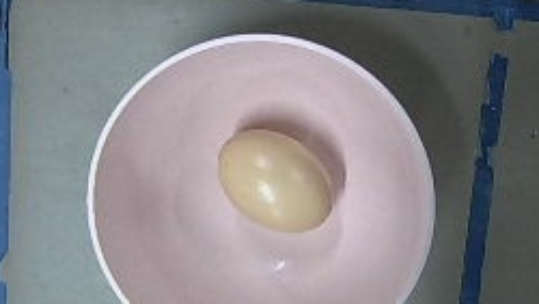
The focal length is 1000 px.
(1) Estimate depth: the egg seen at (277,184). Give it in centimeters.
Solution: approximately 45.7 centimeters
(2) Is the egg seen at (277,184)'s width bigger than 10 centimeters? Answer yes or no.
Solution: no
